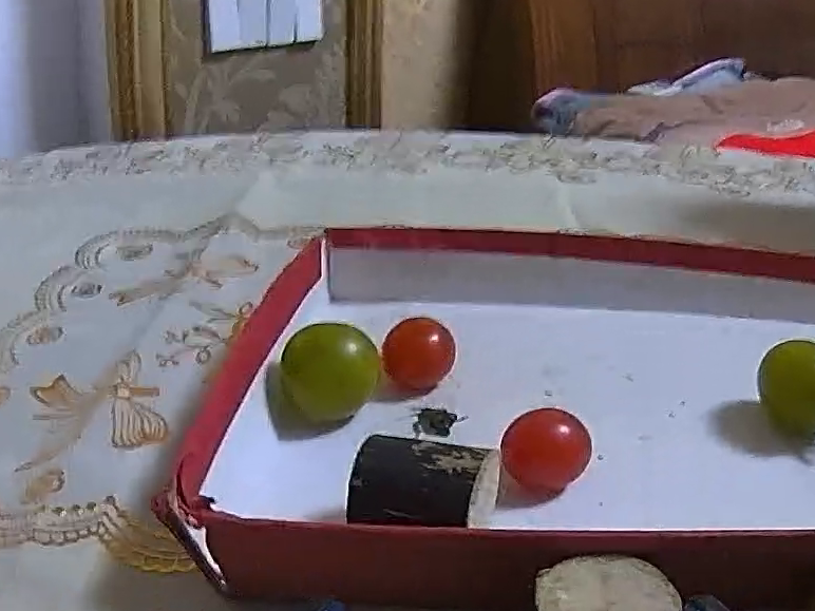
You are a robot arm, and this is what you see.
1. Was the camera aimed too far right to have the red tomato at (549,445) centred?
No
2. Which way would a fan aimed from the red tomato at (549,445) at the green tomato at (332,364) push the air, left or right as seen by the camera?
Left
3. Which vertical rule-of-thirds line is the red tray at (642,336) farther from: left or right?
Left
